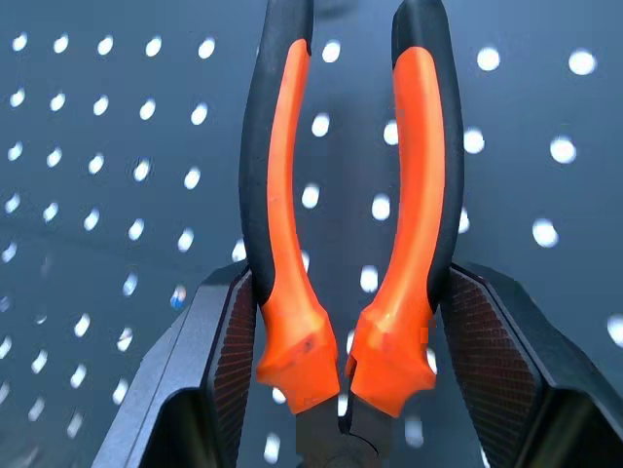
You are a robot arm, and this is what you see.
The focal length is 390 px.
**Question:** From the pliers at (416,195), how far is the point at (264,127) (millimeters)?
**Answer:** 37

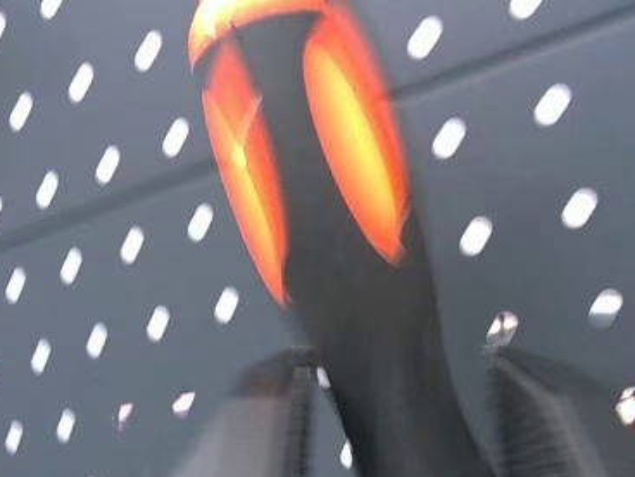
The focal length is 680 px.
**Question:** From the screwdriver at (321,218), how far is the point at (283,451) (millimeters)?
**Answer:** 30

